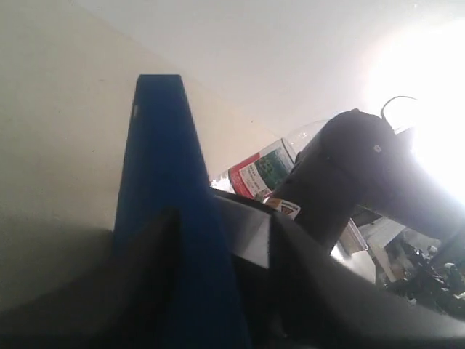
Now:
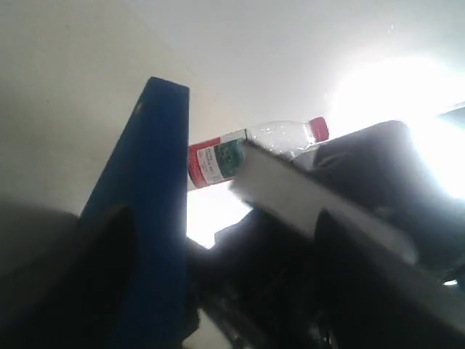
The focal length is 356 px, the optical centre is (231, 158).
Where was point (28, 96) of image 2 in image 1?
[72, 166]
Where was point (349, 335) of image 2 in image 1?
on the gripper
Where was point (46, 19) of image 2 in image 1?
[76, 98]
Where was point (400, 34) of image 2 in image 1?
[412, 19]
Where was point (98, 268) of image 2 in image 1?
on the gripper
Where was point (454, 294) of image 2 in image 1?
on the gripper
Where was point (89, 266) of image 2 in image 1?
on the gripper
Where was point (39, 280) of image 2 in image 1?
on the gripper
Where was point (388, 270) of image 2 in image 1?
on the gripper
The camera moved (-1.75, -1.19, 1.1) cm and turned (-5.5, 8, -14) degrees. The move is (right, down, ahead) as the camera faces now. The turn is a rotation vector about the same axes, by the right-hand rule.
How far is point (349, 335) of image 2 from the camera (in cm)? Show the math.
Same point in image 1: it moves with the camera, so can't triangulate
Depth by eye ≈ 9.6 cm
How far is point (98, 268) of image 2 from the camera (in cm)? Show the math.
Same point in image 1: it moves with the camera, so can't triangulate
Depth by eye ≈ 9.3 cm
